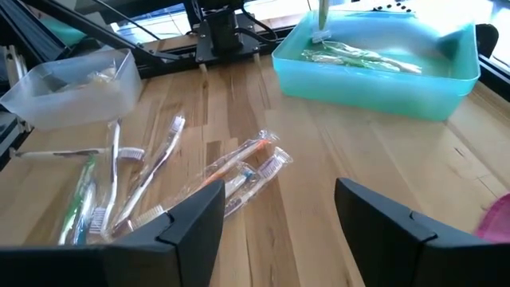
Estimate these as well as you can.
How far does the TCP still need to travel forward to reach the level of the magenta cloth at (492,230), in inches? Roughly 3.7 inches.
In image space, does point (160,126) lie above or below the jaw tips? Above.
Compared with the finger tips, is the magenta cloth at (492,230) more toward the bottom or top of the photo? Bottom.
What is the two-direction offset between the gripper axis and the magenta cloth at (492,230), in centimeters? Right: 19.9 centimeters, down: 10.0 centimeters.
